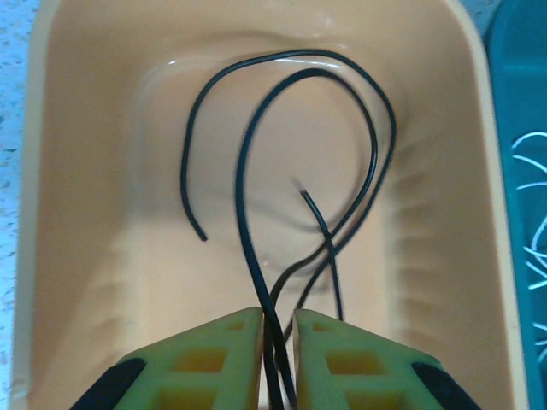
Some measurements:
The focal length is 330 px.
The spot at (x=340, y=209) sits 0.178 meters from the camera.
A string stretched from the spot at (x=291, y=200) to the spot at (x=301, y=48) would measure 0.080 meters.
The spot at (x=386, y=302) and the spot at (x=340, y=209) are 0.054 meters apart.
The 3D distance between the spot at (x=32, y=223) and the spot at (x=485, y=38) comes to 0.180 meters.
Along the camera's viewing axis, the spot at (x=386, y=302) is 0.174 meters out.
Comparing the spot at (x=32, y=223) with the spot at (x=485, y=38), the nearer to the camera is the spot at (x=32, y=223).
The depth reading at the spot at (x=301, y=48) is 0.174 meters.
